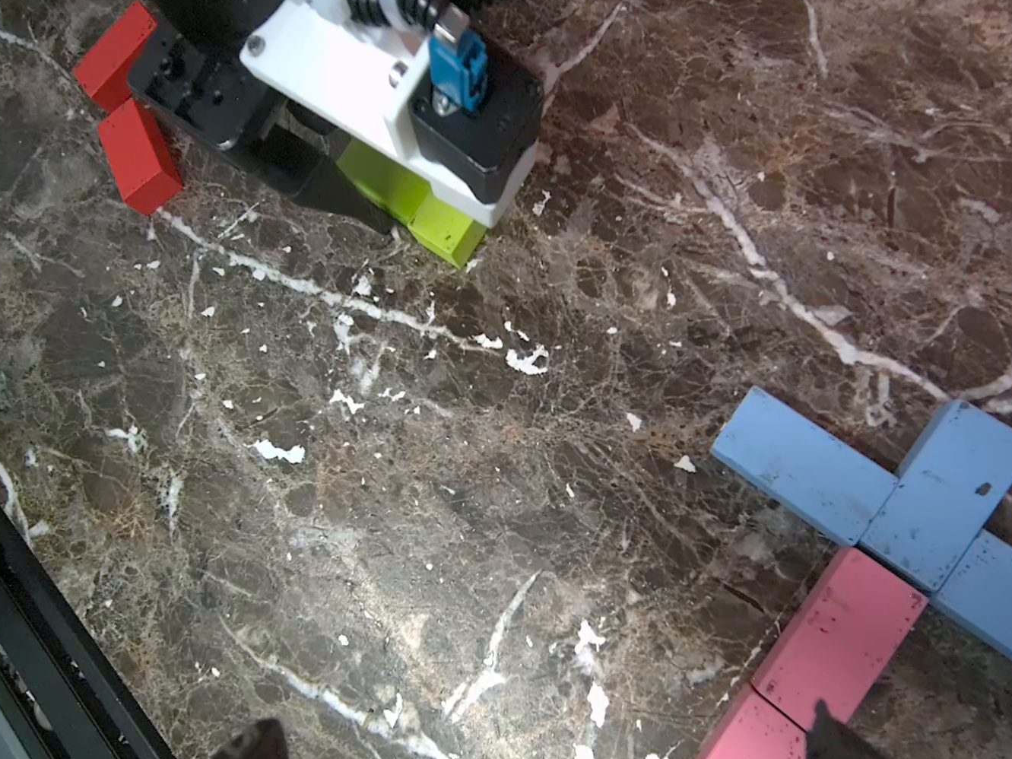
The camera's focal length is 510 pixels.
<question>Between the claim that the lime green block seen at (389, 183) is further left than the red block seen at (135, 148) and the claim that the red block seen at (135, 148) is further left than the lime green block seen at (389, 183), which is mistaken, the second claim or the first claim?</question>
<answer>the first claim</answer>
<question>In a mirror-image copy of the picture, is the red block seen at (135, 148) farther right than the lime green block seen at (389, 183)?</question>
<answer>yes</answer>
